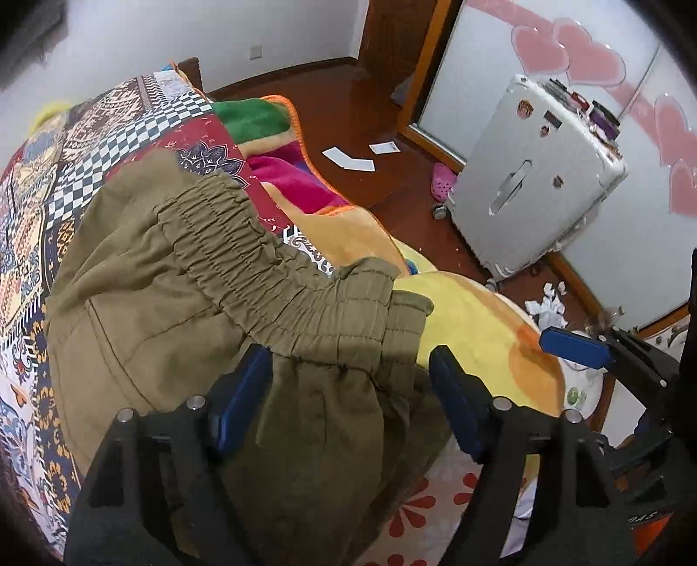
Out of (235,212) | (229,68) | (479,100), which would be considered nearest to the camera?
(235,212)

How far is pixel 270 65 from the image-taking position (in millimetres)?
1270

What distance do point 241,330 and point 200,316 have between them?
0.023 metres

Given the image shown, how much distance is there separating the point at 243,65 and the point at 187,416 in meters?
1.835

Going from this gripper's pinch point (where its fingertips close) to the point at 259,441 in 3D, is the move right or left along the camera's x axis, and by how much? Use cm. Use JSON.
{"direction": "left", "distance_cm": 3.8}

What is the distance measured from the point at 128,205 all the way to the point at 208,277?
10.4 cm

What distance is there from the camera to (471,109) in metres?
0.844

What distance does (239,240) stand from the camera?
130 millimetres

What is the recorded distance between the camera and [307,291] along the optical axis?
0.132 m

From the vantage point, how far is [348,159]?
1052 millimetres

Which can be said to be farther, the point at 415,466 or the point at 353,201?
the point at 353,201

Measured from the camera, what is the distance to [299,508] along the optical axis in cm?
8.2

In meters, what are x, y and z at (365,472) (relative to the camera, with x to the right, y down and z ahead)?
(0.007, 0.080, 0.092)

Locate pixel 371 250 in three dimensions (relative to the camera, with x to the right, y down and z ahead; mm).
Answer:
(20, -27, 238)

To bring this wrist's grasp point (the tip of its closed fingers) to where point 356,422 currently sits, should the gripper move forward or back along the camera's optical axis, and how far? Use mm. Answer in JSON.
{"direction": "back", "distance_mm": 30}

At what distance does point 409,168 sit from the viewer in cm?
108.0

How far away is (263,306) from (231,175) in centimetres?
16.7

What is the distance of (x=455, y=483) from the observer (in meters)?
0.110

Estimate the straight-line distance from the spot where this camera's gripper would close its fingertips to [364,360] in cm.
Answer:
2.0

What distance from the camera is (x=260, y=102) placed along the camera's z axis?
274mm

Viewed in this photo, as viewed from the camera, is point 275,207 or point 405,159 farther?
point 405,159

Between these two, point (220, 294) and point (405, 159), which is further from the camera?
point (405, 159)

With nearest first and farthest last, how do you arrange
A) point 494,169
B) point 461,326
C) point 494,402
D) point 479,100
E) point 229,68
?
point 494,402 < point 461,326 < point 494,169 < point 479,100 < point 229,68

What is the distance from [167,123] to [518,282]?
1.192m

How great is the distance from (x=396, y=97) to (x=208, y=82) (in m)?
1.142

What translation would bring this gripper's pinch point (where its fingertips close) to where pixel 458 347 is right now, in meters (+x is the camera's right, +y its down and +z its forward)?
(0.074, 0.010, 0.036)

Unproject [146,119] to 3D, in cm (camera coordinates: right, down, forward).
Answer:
(-27.5, -22.0, 23.3)
